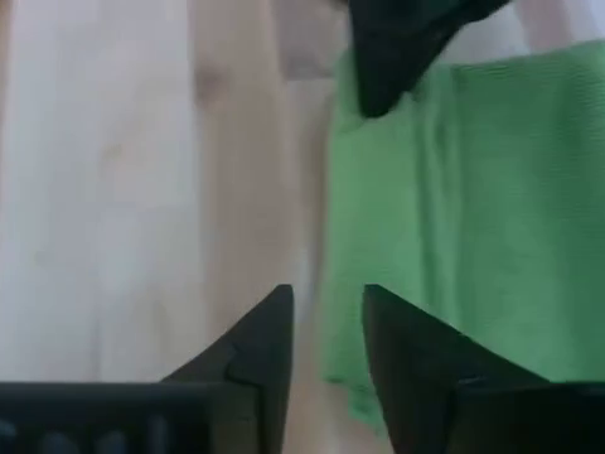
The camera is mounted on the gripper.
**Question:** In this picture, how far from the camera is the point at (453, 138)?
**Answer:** 0.197 m

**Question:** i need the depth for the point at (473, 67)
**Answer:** 0.208 m

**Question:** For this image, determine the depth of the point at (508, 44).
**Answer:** 0.217 m

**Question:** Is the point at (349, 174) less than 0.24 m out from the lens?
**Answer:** Yes

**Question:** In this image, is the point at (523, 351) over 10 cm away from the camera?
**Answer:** Yes

